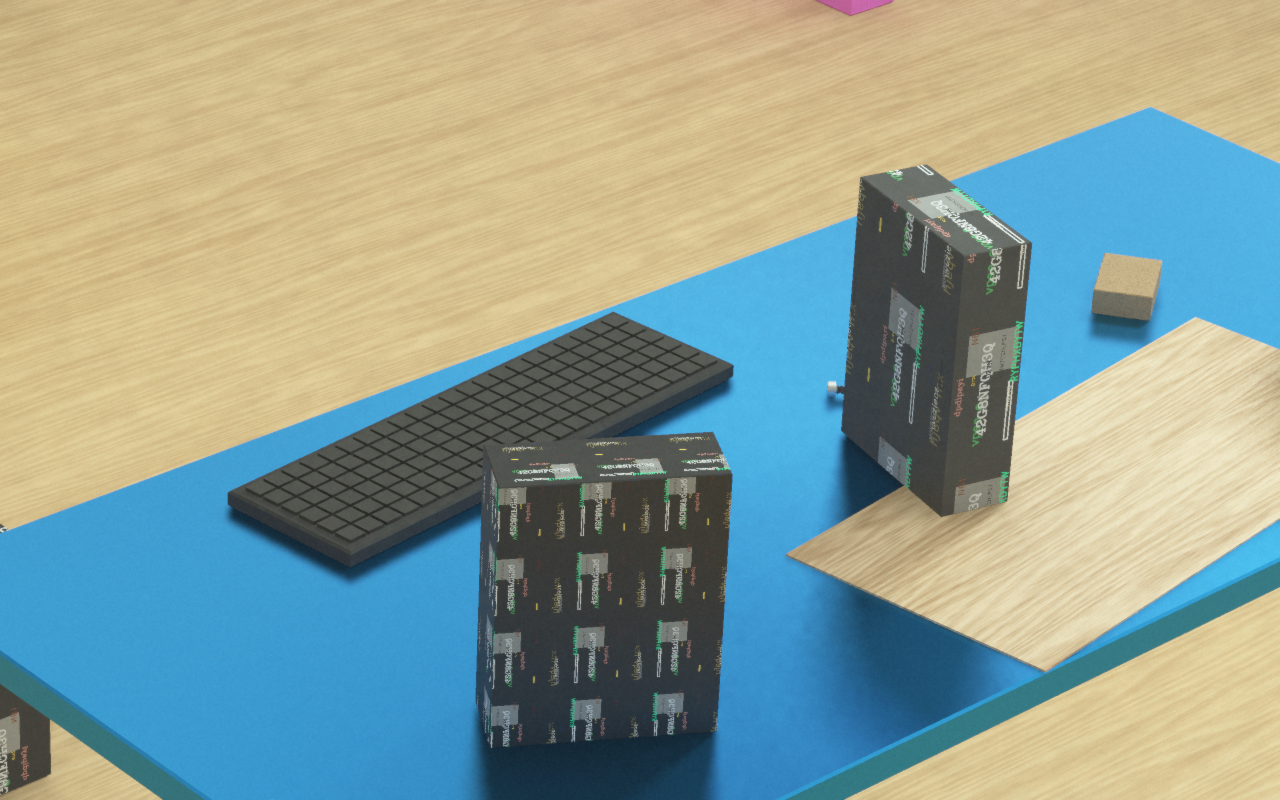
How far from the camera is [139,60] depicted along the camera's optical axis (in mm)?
6021

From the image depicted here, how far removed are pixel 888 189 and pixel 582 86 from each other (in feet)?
9.160

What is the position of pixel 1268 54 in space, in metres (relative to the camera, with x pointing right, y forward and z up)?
(0.911, 6.219, 0.501)

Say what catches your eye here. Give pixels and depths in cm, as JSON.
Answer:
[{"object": "box", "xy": [601, 588], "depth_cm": 289.9}]

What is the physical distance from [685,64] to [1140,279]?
2563 millimetres

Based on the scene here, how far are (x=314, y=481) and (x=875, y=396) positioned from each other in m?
0.438

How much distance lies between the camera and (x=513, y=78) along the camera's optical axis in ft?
19.761

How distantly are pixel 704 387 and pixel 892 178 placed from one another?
0.261 metres

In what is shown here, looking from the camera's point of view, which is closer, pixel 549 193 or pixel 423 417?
pixel 423 417

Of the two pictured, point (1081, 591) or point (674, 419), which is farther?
point (674, 419)

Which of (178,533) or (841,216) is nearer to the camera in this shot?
(178,533)

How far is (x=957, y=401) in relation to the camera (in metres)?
3.208

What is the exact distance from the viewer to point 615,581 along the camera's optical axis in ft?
9.512

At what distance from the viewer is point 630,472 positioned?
9.425 ft

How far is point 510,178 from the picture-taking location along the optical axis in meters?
5.731

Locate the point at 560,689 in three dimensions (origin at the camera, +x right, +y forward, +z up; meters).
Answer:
(-0.054, 2.931, -0.198)

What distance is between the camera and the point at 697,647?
9.638 ft

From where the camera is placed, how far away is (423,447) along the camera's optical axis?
129.20 inches
